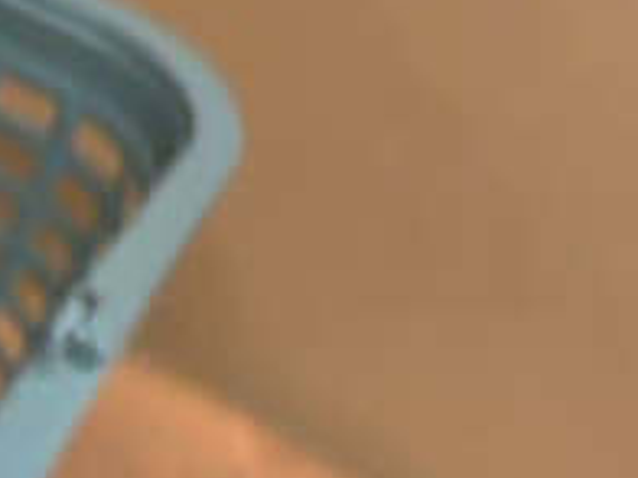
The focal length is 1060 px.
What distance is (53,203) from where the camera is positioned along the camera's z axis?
400 millimetres

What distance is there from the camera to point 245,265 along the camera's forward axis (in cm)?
63.9

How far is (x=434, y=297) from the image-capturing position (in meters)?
0.608

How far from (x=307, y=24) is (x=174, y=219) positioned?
29.0 cm

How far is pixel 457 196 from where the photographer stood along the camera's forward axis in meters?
0.576

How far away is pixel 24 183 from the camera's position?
0.408 m

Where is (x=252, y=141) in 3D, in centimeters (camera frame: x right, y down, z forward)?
(-3.7, -5.6, 60.2)

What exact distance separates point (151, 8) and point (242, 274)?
0.167 meters

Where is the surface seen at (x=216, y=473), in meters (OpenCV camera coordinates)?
(-0.058, 0.133, 0.621)

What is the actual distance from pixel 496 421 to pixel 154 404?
204 mm

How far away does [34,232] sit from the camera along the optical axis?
40.7cm

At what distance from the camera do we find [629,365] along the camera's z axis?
1.929ft

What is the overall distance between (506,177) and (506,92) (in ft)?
0.156

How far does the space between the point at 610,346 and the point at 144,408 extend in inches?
10.73

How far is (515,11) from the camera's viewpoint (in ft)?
1.711

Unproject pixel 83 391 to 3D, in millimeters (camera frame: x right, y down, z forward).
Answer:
(-52, 33, 240)

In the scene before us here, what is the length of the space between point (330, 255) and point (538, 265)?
12.0 centimetres

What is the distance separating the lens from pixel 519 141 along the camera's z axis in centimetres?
55.2
